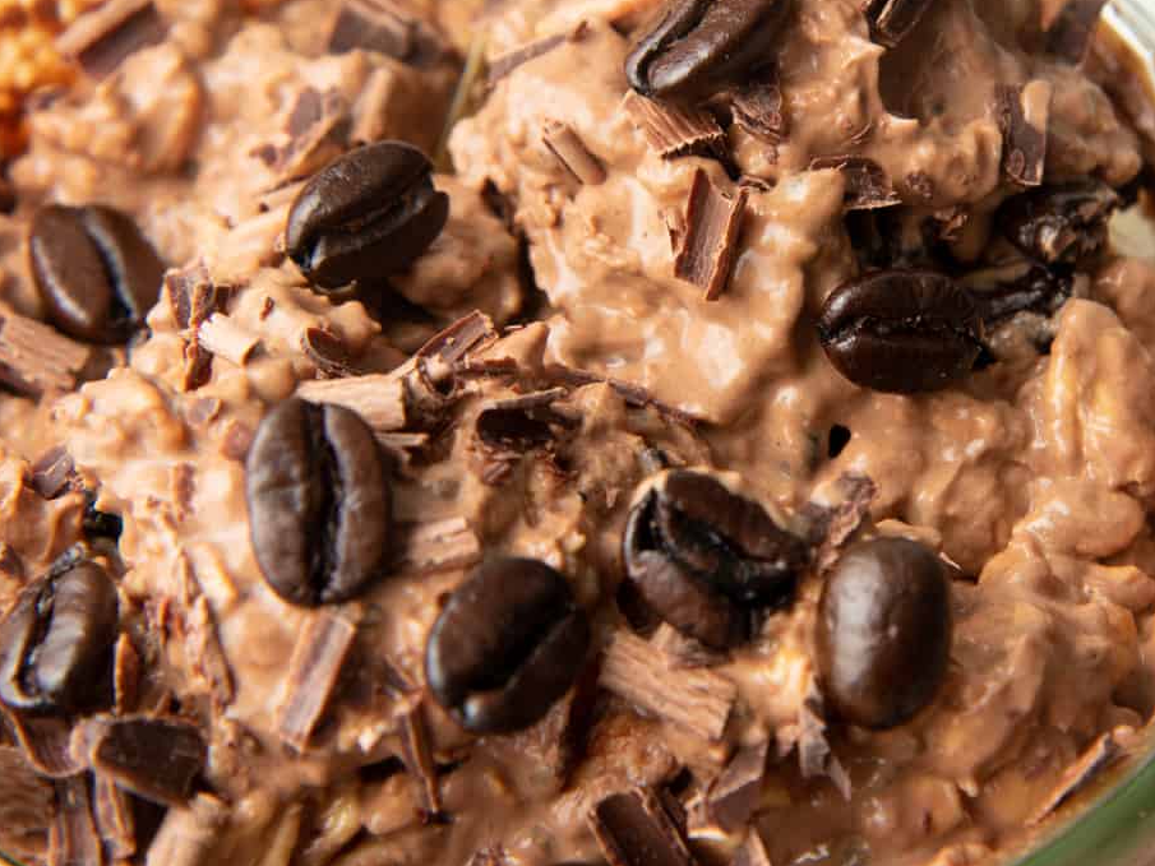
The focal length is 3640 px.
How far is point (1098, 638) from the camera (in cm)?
22.1
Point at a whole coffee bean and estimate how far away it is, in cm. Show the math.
Location: (318, 501)
Edges: (308, 403), (324, 601)
Size in pixels = sqrt((324 - 308)**2 + (601 - 403)**2) = 199 px
True size ~ 1.2 cm
Depth = focal length * true size / size in pixels = 3640 * 1.2 / 199 = 21.9 cm
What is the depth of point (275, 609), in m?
0.213
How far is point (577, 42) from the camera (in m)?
0.242
